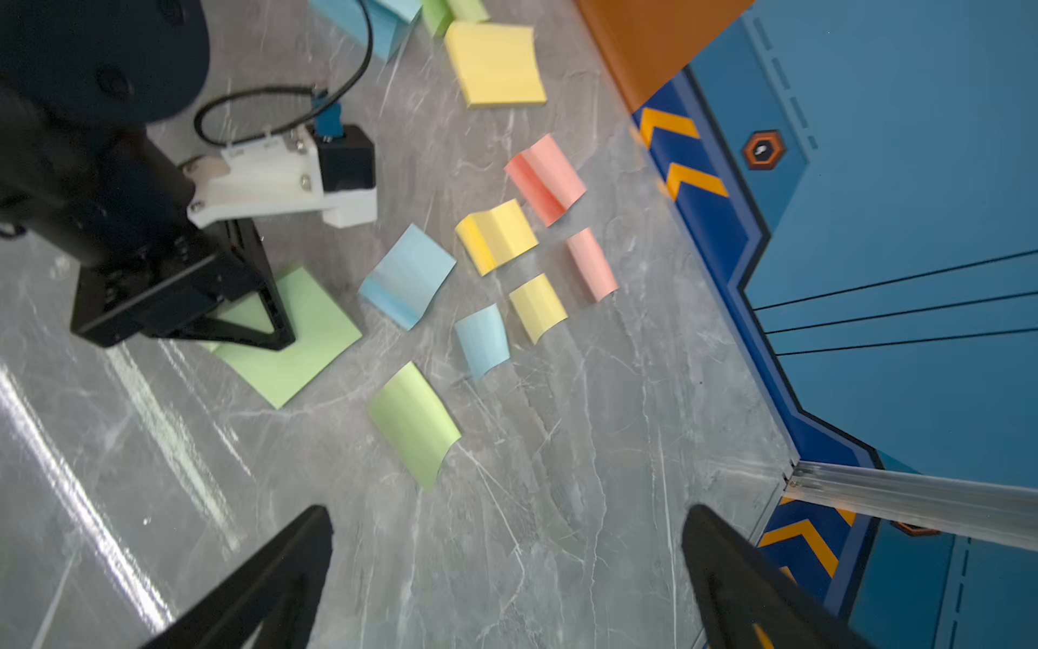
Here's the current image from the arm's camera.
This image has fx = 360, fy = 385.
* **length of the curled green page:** 7.8 cm.
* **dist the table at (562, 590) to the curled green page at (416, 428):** 20.4 cm.
